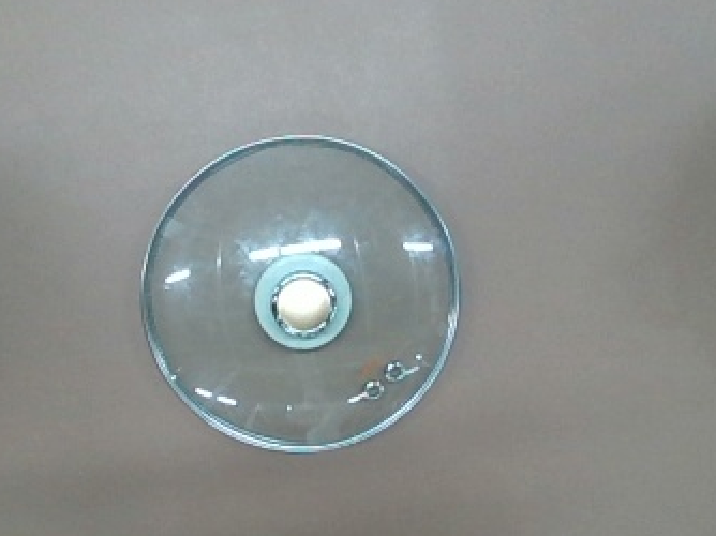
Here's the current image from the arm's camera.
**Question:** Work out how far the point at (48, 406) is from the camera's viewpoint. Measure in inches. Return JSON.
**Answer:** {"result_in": 24.0}

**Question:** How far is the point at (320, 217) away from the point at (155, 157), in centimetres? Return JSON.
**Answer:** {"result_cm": 13.0}

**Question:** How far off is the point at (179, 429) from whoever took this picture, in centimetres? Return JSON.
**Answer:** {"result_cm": 61.8}

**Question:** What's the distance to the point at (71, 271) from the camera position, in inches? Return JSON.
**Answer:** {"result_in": 23.9}

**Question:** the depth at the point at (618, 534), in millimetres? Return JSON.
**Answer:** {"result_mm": 650}

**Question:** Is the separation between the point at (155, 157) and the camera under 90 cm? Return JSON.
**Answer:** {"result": true}

